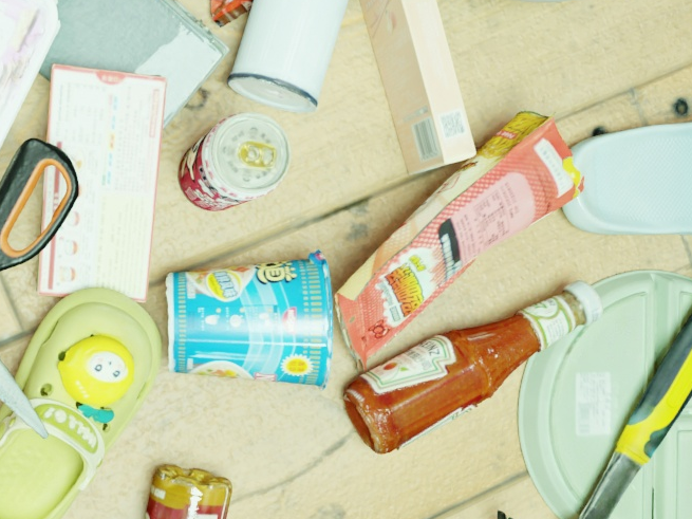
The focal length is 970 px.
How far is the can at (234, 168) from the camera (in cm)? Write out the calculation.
Edge pixels: (180, 162), (289, 161)
Real span ≈ 7.3 cm
Span in the image = √((289 - 180)² + (162 - 161)²) = 109 px
Depth = focal length × real span / span in the image = 970 × 7.3 / 109 = 65.0 cm
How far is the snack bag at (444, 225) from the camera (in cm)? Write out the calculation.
Edge pixels: (340, 325), (565, 142)
Real span ≈ 20.9 cm
Span in the image = √((565 - 340)² + (325 - 142)²) = 290 px
Depth = focal length × real span / span in the image = 970 × 20.9 / 290 = 69.9 cm
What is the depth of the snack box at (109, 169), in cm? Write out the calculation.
Edge pixels: (109, 71), (93, 286)
Real span ≈ 14.9 cm
Span in the image = √((109 - 93)² + (286 - 71)²) = 216 px
Depth = focal length × real span / span in the image = 970 × 14.9 / 216 = 66.9 cm
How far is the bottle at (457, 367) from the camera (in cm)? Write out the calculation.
Edge pixels: (352, 425), (596, 293)
Real span ≈ 20.8 cm
Span in the image = √((596 - 352)² + (425 - 293)²) = 277 px
Depth = focal length × real span / span in the image = 970 × 20.8 / 277 = 72.8 cm
